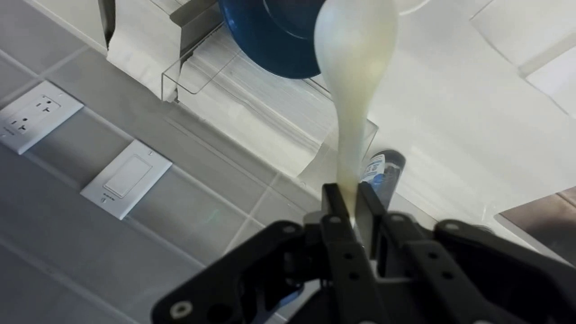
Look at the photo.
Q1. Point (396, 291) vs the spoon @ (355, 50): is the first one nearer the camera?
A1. yes

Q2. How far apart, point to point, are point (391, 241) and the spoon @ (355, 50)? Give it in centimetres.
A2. roughly 9.4 centimetres

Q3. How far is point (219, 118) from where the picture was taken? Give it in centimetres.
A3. roughly 51.5 centimetres

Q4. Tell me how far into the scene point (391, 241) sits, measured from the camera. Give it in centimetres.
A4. roughly 11.7 centimetres

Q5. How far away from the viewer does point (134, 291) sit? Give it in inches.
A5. roughly 16.9 inches

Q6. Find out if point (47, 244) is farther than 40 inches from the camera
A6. no

